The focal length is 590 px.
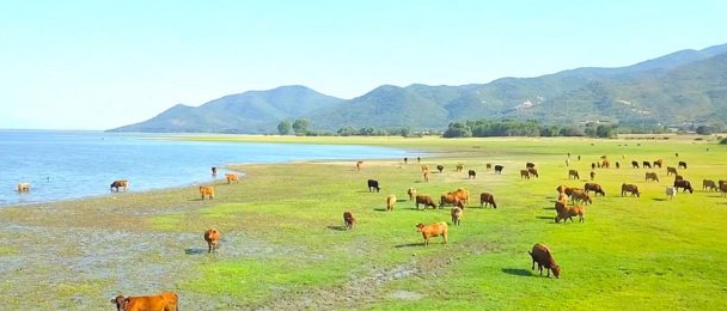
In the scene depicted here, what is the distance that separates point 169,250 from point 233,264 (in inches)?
169

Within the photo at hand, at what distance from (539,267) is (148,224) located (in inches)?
811

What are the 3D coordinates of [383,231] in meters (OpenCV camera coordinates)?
(0.95, 3.69, 28.78)

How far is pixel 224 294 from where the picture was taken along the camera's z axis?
59.9 feet

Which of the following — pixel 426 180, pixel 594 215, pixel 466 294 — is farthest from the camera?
pixel 426 180

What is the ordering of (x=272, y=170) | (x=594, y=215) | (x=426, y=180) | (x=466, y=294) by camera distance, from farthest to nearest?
1. (x=272, y=170)
2. (x=426, y=180)
3. (x=594, y=215)
4. (x=466, y=294)

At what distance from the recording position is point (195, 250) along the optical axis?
975 inches

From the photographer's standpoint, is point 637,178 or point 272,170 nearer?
point 637,178

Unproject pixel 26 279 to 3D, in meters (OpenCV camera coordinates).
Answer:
(-11.43, 4.20, 19.87)

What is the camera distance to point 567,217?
3052 cm

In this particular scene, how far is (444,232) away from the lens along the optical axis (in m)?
26.0

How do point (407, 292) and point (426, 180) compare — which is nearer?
point (407, 292)

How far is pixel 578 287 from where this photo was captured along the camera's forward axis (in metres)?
18.7

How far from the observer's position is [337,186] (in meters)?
50.8

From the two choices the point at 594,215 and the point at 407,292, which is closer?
the point at 407,292

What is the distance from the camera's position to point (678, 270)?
20407 millimetres

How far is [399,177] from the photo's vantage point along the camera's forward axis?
59.0 m

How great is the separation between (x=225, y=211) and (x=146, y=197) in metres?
10.6

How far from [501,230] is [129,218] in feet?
67.3

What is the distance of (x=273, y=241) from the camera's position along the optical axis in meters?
26.7

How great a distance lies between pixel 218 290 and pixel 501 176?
44.0m

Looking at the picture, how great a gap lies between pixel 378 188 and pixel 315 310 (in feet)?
97.7

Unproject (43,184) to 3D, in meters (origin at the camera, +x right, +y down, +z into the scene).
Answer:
(-29.87, 2.74, 54.88)
